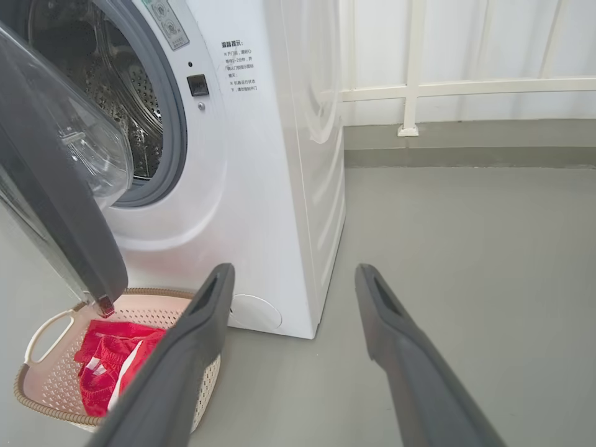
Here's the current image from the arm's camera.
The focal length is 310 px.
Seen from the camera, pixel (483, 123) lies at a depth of 106.4 cm.
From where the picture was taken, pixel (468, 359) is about 48.8 cm away.
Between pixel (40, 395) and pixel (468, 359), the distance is 66.5 cm.
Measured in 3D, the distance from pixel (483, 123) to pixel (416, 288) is 76.5 cm.
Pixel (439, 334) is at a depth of 52.9 cm.
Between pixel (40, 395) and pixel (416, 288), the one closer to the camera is pixel (40, 395).
